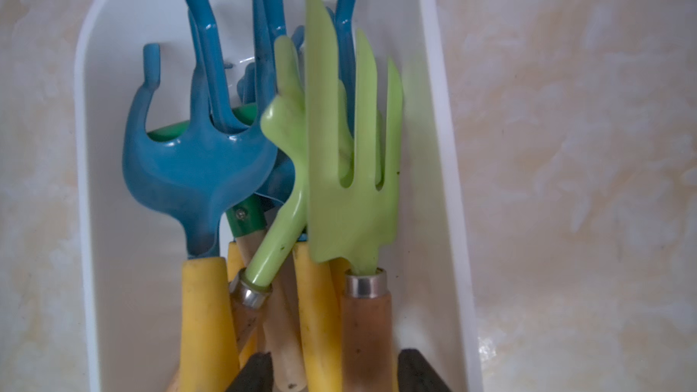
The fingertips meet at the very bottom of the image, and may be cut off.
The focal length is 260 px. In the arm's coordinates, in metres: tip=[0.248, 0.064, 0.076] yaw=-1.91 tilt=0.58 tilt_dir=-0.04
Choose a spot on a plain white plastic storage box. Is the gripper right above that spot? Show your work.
Plain white plastic storage box: pixel (132, 238)
Where the gripper would land: (335, 369)
Gap right in the image ≈ -0.111 m
Gap up in the image ≈ 0.047 m
Image right, in the arm's axes = (cos(yaw), sin(yaw)) = (cos(-1.91), sin(-1.91)) = (-0.333, -0.943)
Image up, in the arm's axes = (-sin(yaw), cos(yaw)) = (0.943, -0.333)
Move = gap right × image right + gap up × image up = -0.111 × (-0.333, -0.943) + 0.047 × (0.943, -0.333) = (0.081, 0.089) m
Target = tip + move = (0.248, 0.064) + (0.081, 0.089) = (0.329, 0.153) m
Distance to move = √(0.081² + 0.089²) = 0.120 m
Lined up (within 0.02 m)? 0.120 ≥ 0.02, so no
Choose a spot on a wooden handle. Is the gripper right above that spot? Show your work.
Wooden handle: pixel (280, 335)
Where the gripper would land: (335, 369)
Gap right in the image ≈ -0.037 m
Gap up in the image ≈ -0.001 m
Image right, in the arm's axes = (cos(yaw), sin(yaw)) = (cos(-1.91), sin(-1.91)) = (-0.333, -0.943)
Image up, in the arm's axes = (-sin(yaw), cos(yaw)) = (0.943, -0.333)
Move = gap right × image right + gap up × image up = -0.037 × (-0.333, -0.943) + (-0.001) × (0.943, -0.333) = (0.011, 0.035) m
Target = tip + move = (0.248, 0.064) + (0.011, 0.035) = (0.259, 0.099) m
Distance to move = √(0.011² + 0.035²) = 0.037 m
Lined up (within 0.02 m)? 0.037 ≥ 0.02, so no
